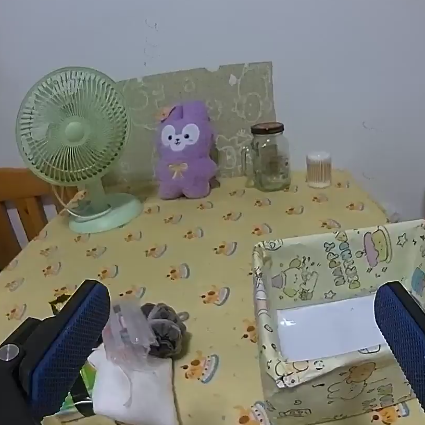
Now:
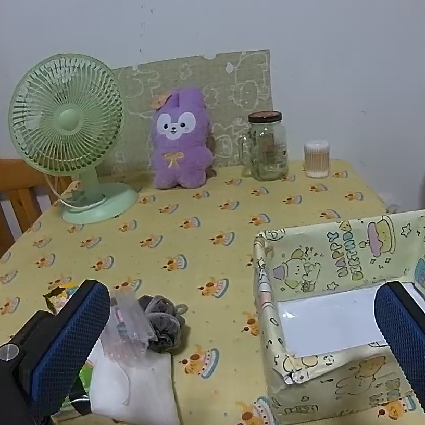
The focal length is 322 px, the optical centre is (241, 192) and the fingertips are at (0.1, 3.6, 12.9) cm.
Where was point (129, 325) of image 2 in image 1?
[131, 331]
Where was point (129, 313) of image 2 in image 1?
[132, 320]
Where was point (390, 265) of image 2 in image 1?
[387, 274]
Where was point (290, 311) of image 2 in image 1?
[288, 319]
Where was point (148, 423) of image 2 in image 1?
out of view
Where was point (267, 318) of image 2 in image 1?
[262, 325]
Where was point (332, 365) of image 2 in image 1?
[322, 370]
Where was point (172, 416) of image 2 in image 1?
[172, 419]
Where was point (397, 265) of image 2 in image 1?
[393, 274]
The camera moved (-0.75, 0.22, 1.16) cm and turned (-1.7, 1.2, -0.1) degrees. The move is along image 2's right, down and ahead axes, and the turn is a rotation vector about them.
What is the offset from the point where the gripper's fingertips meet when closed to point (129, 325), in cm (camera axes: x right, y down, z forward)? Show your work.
Same point in image 1: (131, 331)
Lens distortion: too large to triangulate
Depth by eye ≈ 25.3 cm
Right of the camera ≈ -9.8 cm
Down from the camera ≈ 11.7 cm
From the fingertips = (right, down, depth) - fingertips = (-9.8, 11.7, 25.3) - (0.1, 3.6, 12.9) = (-9.9, 8.1, 12.4) cm
Is that point where the fingertips would close? no
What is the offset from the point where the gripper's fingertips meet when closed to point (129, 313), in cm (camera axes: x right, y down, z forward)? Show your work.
Same point in image 1: (132, 320)
Lens distortion: too large to triangulate
Depth by eye ≈ 27.1 cm
Right of the camera ≈ -10.3 cm
Down from the camera ≈ 11.2 cm
From the fingertips = (right, down, depth) - fingertips = (-10.3, 11.2, 27.1) - (0.1, 3.6, 12.9) = (-10.4, 7.6, 14.2) cm
Is that point where the fingertips would close? no
